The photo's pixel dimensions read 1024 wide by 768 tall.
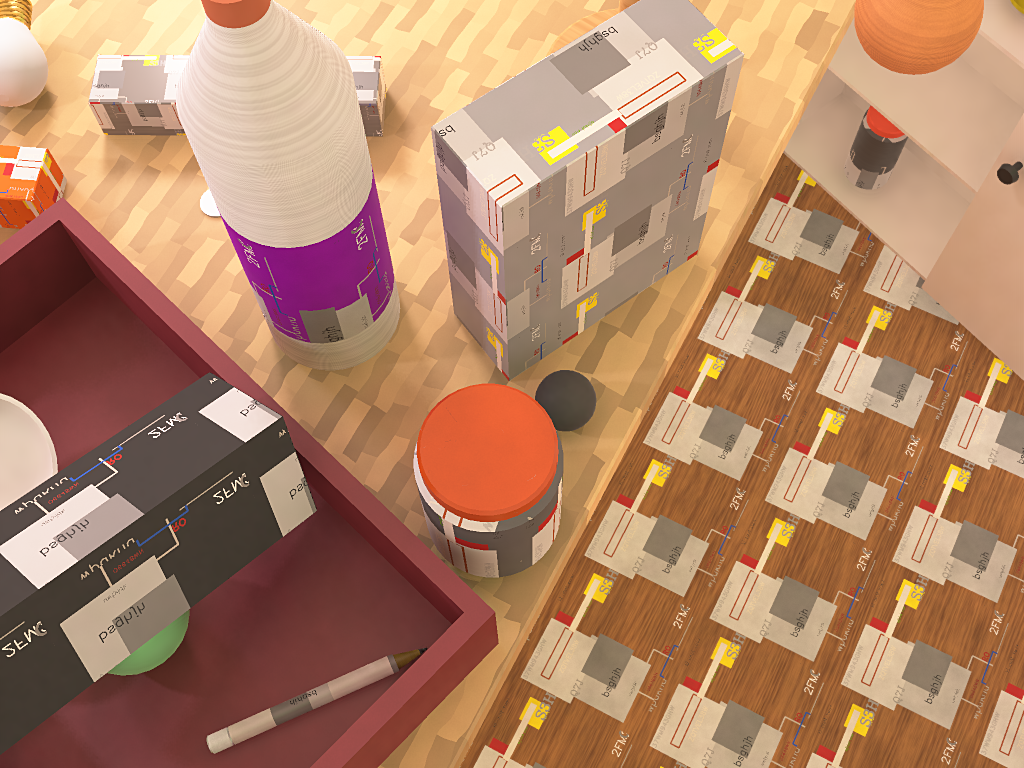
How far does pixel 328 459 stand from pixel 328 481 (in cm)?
1.3

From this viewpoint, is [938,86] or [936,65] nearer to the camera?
[936,65]

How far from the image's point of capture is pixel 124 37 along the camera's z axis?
3.016 ft

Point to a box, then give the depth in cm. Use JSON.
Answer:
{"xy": [583, 177], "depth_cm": 63.9}

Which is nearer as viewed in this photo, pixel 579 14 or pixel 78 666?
pixel 78 666

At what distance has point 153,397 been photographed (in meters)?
0.793

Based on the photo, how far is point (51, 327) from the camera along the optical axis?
2.675 feet

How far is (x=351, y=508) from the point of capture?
70.0cm

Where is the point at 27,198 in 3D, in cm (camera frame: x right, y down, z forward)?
(-32.0, -12.3, 81.4)

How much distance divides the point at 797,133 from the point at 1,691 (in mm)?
1683

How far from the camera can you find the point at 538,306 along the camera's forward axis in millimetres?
732

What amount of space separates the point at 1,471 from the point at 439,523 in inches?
10.64

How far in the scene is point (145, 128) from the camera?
874 mm

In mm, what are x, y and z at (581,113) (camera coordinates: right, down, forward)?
(36, -139, 631)

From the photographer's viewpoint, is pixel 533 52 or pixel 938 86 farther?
pixel 938 86

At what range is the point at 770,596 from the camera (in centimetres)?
169.5

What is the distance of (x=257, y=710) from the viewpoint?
0.710 metres

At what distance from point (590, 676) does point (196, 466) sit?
43.93 inches

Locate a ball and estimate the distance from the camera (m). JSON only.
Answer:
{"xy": [567, 399], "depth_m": 0.750}
